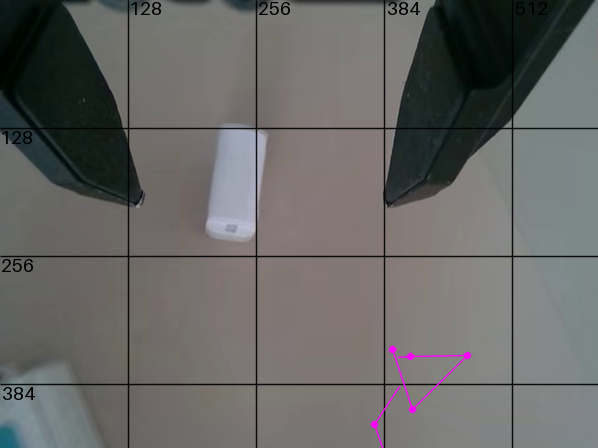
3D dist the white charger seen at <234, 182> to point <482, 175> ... 6.4 inches
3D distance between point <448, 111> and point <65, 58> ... 2.8 inches
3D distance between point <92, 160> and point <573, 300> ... 10.7 inches
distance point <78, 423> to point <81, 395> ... 0.4 inches
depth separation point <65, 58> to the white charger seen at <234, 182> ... 3.5 inches
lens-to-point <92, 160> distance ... 3.1 inches
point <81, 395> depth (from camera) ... 6.3 inches
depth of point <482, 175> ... 9.2 inches
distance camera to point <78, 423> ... 6.1 inches
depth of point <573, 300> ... 9.0 inches
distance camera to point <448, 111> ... 2.5 inches
